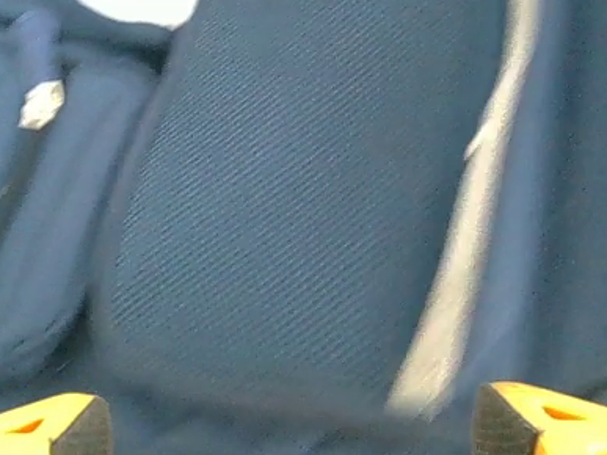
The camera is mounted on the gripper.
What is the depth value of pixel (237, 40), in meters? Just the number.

0.194

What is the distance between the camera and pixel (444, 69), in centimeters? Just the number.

17.9

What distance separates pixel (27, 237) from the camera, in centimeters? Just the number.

19.6

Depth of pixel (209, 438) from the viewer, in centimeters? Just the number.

17.1

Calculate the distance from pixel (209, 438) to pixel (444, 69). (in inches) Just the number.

4.9

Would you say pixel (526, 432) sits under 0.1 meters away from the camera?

Yes

